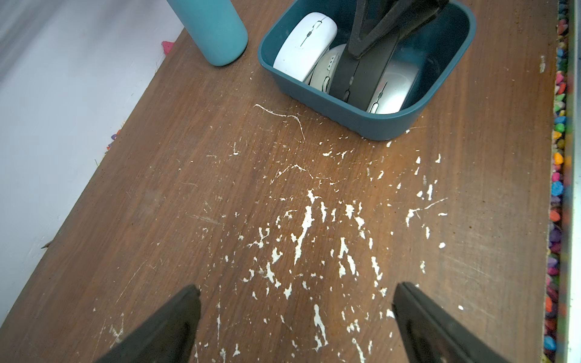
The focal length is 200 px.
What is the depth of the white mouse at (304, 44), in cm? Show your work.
Physical span ≈ 5.8 cm
Opposite edges: (289, 35), (322, 55)
Span in pixels = √((322 - 289)² + (55 - 35)²) = 39 px
Distance = focal length × physical span / span in pixels = 200 × 5.8 / 39 = 29.7 cm
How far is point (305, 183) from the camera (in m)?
0.273
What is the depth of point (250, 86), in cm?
37.3
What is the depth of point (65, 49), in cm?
38.6
